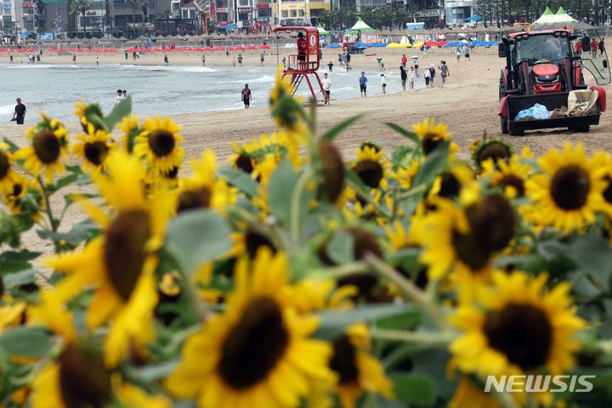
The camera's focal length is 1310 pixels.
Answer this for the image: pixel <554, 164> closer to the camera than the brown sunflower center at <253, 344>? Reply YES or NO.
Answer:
NO.
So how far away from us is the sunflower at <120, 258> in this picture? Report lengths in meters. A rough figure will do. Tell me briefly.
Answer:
The sunflower at <120, 258> is at a depth of 1.2m.
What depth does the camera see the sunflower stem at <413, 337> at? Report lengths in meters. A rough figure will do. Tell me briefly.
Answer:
Seen from the camera, the sunflower stem at <413, 337> lies at a depth of 1.3m.
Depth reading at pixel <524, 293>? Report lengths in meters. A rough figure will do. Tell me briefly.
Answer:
Pixel <524, 293> is at a depth of 1.3m.
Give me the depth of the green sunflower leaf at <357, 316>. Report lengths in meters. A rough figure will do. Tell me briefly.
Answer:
The range from the camera to the green sunflower leaf at <357, 316> is 1.2m.
